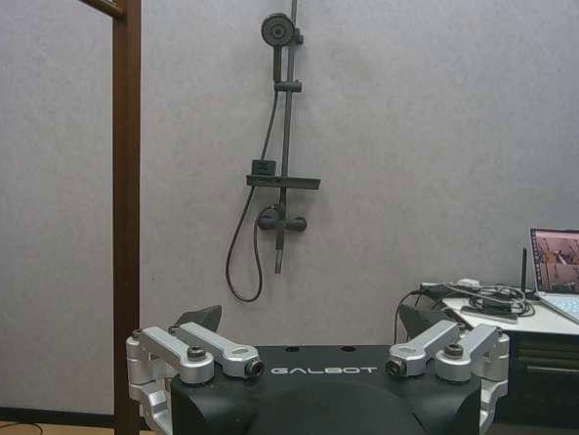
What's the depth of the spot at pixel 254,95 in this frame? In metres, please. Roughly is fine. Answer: 1.5
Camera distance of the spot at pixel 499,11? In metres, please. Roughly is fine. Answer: 1.5
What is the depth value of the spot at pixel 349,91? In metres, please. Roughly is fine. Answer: 1.5
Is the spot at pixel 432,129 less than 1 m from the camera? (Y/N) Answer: N
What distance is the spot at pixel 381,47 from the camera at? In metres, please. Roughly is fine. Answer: 1.5
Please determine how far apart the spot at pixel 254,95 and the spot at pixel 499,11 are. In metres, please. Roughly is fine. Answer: 1.0
